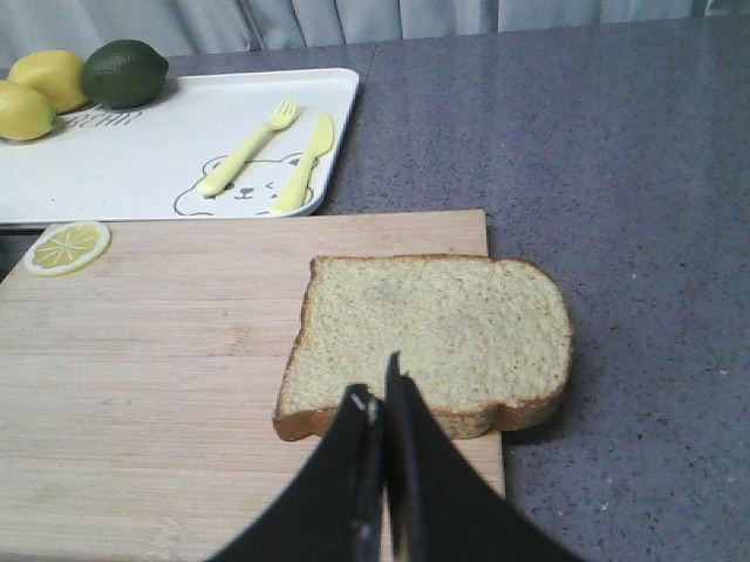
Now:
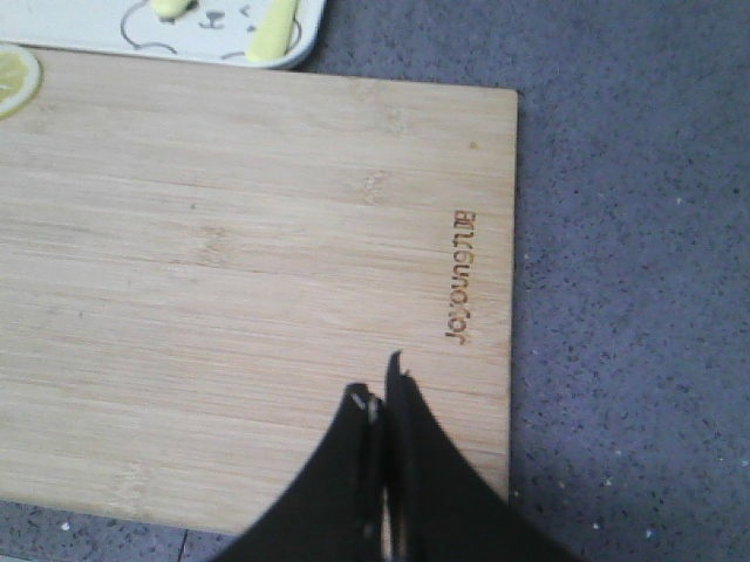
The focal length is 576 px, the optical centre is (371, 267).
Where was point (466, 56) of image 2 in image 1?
[444, 195]
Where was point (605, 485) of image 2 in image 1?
[601, 510]
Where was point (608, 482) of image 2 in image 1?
[604, 508]
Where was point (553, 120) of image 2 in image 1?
[519, 230]
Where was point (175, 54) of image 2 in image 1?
[215, 216]
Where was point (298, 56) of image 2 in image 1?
[310, 206]
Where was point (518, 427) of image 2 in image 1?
[515, 467]
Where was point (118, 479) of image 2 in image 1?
[155, 530]
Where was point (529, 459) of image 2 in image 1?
[527, 494]
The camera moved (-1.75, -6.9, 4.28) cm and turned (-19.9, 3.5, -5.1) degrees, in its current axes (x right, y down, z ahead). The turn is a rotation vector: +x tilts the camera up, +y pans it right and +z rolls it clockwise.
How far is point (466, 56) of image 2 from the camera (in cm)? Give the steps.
Match in image 1: (444, 195)
Lens distortion: small
With the camera's turn undone = (444, 195) rotated by (19.9, -3.5, 5.1) degrees = (431, -19)
Parallax in y = -19 − 56 = -75 px
Pixels from centre = -19 − 267 = -286 px
Depth = (focal length × move down − pixels from centre × move ahead) / parallax = (576 × (-6.9) − (-286) × 4.28) / (-75) = (-3974.4 − (-1224.08)) / (-75) = -2750.32 / (-75) = 36.7 cm
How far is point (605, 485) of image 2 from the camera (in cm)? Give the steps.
Match in image 1: (601, 510)
Lens distortion: small
With the camera's turn undone = (601, 510) rotated by (19.9, -3.5, 5.1) degrees = (532, 310)
Parallax in y = 310 − 485 = -175 px
Pixels from centre = 310 − 267 = 43 px
Depth = (focal length × move down − pixels from centre × move ahead) / parallax = (576 × (-6.9) − 43 × 4.28) / (-175) = (-3974.4 − 184.04) / (-175) = -4158.44 / (-175) = 23.8 cm
